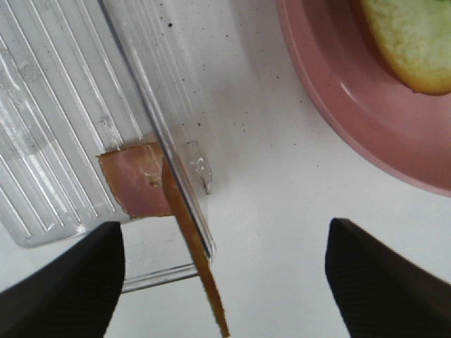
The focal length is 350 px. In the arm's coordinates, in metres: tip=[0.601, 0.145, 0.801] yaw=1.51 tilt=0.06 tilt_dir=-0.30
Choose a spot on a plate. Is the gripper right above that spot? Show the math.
Plate: pixel (398, 127)
Spot straight below the gripper: (223, 244)
Offset right in the picture ~ 0.082 m
Offset up in the picture ~ 0.024 m
Picture right, in the arm's axes = (cos(yaw), sin(yaw)) = (cos(1.51), sin(1.51)) = (0.061, 0.998)
Picture up, in the arm's axes = (-sin(yaw), cos(yaw)) = (-0.998, 0.061)
Move = offset right * picture right + offset up * picture up = 0.082 * (0.061, 0.998) + 0.024 * (-0.998, 0.061) = (-0.019, 0.083) m
Goal = tip + move = (0.601, 0.145) + (-0.019, 0.083) = (0.582, 0.228) m
Length of the move = sqrt((-0.019)**2 + 0.083**2) = 0.085 m
Lined up (within 0.02 m)? 0.085 >= 0.02, so no
